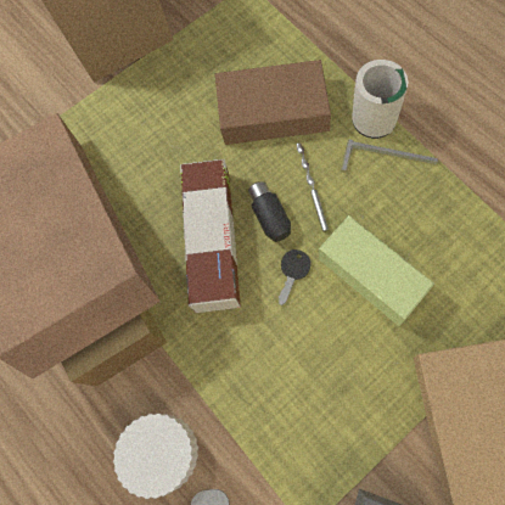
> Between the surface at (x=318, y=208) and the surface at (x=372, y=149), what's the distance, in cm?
7 centimetres
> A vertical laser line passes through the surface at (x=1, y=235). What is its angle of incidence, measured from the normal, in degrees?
18 deg
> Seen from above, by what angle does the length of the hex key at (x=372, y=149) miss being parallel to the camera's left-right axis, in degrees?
15 deg
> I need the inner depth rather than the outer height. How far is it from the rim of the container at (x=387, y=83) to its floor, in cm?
5 centimetres
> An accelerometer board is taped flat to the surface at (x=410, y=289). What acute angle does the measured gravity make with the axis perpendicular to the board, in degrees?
0 deg
